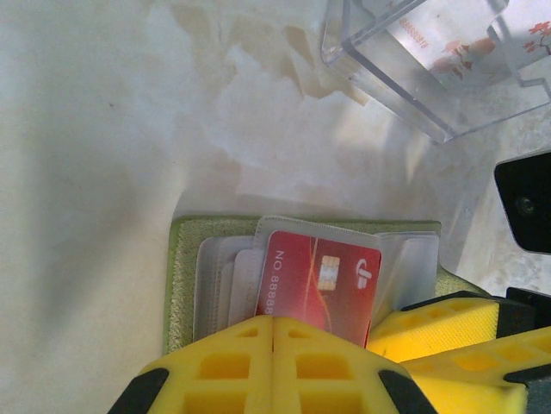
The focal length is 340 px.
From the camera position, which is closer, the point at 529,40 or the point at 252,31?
the point at 252,31

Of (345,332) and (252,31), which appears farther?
(345,332)

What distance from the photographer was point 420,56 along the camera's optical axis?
140 millimetres

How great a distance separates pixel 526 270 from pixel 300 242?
14.81 inches

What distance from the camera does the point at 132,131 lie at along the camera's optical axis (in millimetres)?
75

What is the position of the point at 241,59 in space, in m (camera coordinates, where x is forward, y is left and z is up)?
(0.092, 0.008, 0.041)

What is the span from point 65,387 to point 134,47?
0.075m

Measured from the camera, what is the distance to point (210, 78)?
0.284ft

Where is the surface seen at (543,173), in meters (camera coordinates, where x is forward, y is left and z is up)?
(0.133, -0.109, 0.014)

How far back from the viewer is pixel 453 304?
0.145 metres

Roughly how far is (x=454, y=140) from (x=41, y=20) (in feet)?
0.652

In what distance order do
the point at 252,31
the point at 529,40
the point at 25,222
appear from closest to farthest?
1. the point at 25,222
2. the point at 252,31
3. the point at 529,40

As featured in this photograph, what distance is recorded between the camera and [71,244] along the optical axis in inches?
2.74

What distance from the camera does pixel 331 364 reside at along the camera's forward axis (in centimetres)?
7.3

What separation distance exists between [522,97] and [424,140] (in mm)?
43

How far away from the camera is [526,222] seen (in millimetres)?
146

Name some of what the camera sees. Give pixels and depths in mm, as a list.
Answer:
- open card holder [176,285]: 85 mm

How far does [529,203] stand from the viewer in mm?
142
